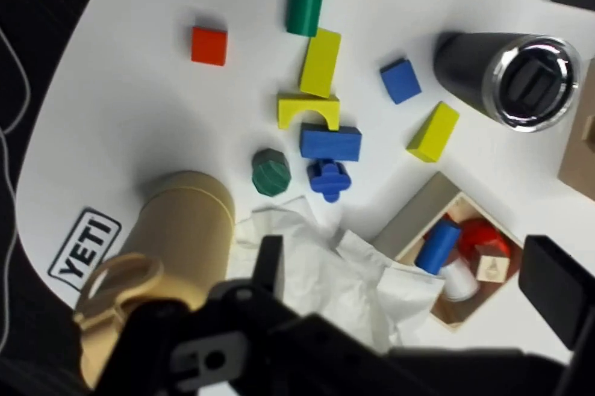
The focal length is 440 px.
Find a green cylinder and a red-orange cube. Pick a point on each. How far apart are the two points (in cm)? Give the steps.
Green cylinder: pixel (305, 8), depth ≈ 40.7 cm
Red-orange cube: pixel (209, 46), depth ≈ 40.8 cm
Gap across the image ≈ 9.5 cm
Depth gap = 40.8 − 40.7 = 0.1 cm
Straight-line distance = √(gap across the image² + depth gap²) = √(9.5² + 0.1²) = 9.5 cm
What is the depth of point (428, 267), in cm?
48.2
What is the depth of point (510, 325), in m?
0.62
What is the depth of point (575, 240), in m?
0.57
